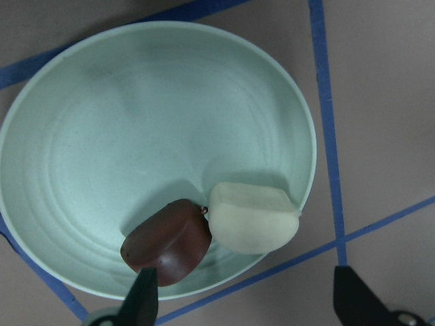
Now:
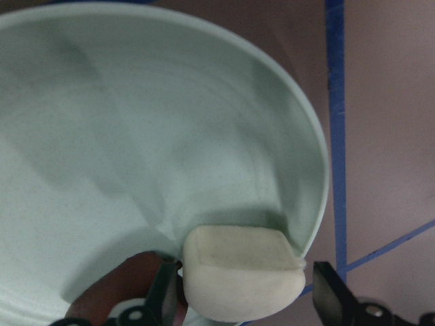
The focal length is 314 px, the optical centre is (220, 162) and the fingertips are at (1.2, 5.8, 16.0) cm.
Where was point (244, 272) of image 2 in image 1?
[252, 210]
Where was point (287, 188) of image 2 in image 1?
[287, 156]
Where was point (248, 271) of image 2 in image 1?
[255, 209]
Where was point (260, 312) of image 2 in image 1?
[265, 245]
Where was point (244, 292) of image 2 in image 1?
[252, 225]
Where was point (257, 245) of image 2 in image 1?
[263, 195]
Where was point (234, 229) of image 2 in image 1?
[247, 185]
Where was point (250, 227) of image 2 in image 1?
[259, 186]
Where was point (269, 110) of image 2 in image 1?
[271, 94]
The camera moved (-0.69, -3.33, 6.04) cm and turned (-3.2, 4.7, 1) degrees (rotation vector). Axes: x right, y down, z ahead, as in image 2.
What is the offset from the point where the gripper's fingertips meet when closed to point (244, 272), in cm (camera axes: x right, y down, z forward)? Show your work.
Same point in image 1: (252, 210)
Lens distortion: small
With the camera's turn undone = (252, 210) rotated by (3.2, -4.7, -1) degrees = (227, 192)
Disparity in y = 192 - 272 = -80 px
Pixels from centre = 192 - 162 = 30 px
Depth = (focal length * move down - pixels from centre * move ahead) / disparity = (314 * (-3.33) - 30 * 6.04) / (-80) = (-1045.62 - 181.2) / (-80) = -1226.82 / (-80) = 15.3 cm
Right of the camera = (x - centre x) * depth / focal length = (244 - 220) * 15.3 / 314 = 1.2 cm
Down from the camera = (y - centre y) * depth / focal length = (272 - 162) * 15.3 / 314 = 5.4 cm
From the fingertips = (right, down, depth) - fingertips = (1.2, 5.4, 15.3) - (1.2, 5.8, 16.0) = (0.0, -0.4, -0.7) cm
Is that point where the fingertips would close? yes
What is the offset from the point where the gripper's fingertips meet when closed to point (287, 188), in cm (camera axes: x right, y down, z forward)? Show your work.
Same point in image 1: (287, 156)
Lens distortion: small
With the camera's turn undone = (287, 156) rotated by (3.2, -4.7, -1) degrees = (260, 138)
Disparity in y = 138 - 188 = -50 px
Pixels from centre = 138 - 162 = -24 px
Depth = (focal length * move down - pixels from centre * move ahead) / disparity = (314 * (-3.33) - (-24) * 6.04) / (-50) = (-1045.62 - (-144.96)) / (-50) = -900.66 / (-50) = 18.0 cm
Right of the camera = (x - centre x) * depth / focal length = (287 - 220) * 18.0 / 314 = 3.8 cm
Down from the camera = (y - centre y) * depth / focal length = (188 - 162) * 18.0 / 314 = 1.5 cm
From the fingertips = (right, down, depth) - fingertips = (3.8, 1.5, 18.0) - (1.2, 5.8, 16.0) = (2.6, -4.3, 2.0) cm
Is that point where the fingertips would close? no
